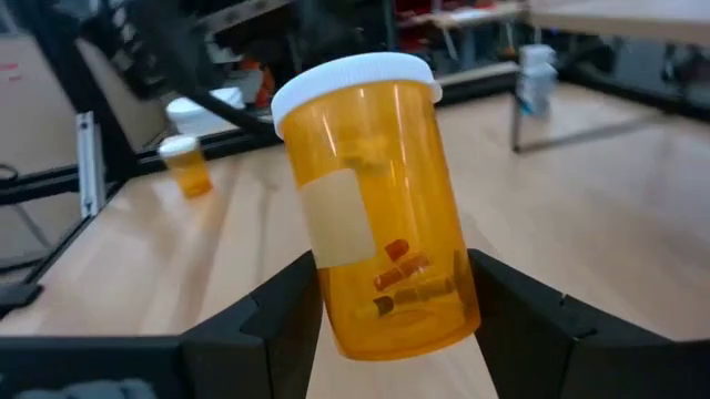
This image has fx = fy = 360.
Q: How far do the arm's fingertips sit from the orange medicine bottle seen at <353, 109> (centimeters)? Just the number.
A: 5
